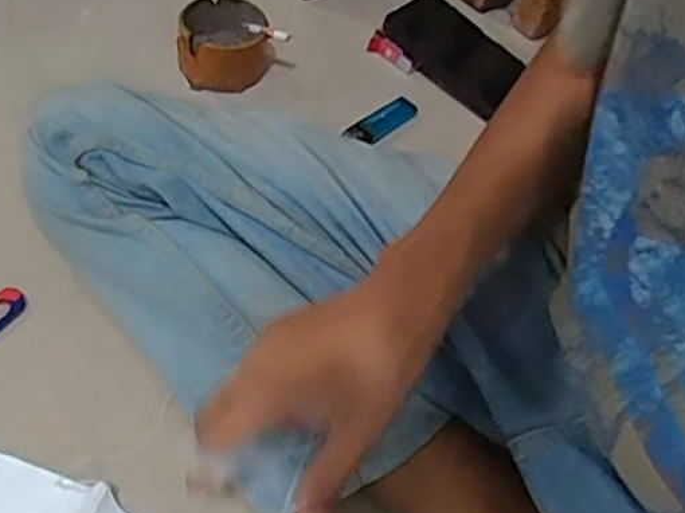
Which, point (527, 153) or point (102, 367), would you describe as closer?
point (527, 153)

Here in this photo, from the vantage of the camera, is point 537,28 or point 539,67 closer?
point 539,67

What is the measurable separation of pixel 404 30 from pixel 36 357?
51.4cm

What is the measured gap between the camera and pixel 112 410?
1.573ft

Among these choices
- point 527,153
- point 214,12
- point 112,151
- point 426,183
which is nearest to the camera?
point 527,153

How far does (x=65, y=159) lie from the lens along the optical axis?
1.525 ft

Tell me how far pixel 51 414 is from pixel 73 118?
0.192 meters

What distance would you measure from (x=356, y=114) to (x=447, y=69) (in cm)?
19.0

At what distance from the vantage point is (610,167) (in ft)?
1.291

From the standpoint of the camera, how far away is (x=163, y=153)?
0.470 m

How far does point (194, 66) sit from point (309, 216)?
0.880 ft

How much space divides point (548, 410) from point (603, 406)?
45 mm

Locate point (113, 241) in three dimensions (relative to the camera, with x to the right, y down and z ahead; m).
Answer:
(-0.146, -0.010, 0.469)

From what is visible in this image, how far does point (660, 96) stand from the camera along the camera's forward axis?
0.339 meters

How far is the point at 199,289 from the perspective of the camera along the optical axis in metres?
0.461

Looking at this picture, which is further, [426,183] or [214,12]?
[214,12]

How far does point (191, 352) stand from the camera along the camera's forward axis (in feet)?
1.531

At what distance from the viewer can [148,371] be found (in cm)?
49.6

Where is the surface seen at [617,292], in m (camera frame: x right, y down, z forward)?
(0.130, 0.016, 0.384)

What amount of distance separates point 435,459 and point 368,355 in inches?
4.47

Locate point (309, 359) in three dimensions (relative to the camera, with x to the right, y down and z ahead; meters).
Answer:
(-0.017, 0.051, 0.377)

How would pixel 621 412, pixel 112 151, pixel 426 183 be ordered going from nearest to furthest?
pixel 621 412 < pixel 112 151 < pixel 426 183

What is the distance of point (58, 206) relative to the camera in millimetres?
477
